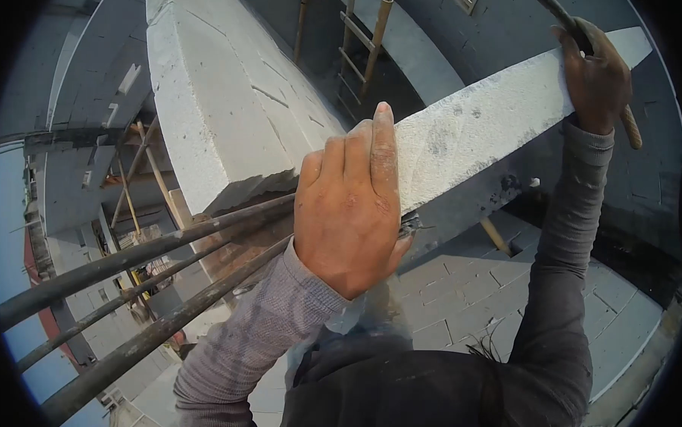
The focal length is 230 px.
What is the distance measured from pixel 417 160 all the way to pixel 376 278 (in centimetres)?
10.6

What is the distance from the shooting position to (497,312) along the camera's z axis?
851 mm

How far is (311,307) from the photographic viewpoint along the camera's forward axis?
0.177m

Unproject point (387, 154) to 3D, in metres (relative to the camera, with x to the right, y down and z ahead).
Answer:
(0.035, -0.045, 0.172)

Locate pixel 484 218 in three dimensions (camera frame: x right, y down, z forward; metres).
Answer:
(0.887, 0.034, 1.247)

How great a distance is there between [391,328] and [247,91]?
67.0 centimetres

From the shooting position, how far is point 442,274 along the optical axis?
58.04 inches

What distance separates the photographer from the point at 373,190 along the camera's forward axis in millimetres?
175

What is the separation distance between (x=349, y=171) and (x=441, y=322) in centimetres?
116.2

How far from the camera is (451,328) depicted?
0.953 metres

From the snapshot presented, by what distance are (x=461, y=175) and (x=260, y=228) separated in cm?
32.4

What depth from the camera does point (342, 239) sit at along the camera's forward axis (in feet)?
0.576

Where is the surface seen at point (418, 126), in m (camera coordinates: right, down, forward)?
(0.066, -0.074, 0.181)

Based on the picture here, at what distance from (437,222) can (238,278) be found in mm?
1275

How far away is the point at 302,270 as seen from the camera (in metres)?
0.173

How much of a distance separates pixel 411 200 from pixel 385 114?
7.6cm

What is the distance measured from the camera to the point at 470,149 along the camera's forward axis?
0.575ft

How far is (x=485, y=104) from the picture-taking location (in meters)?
0.163
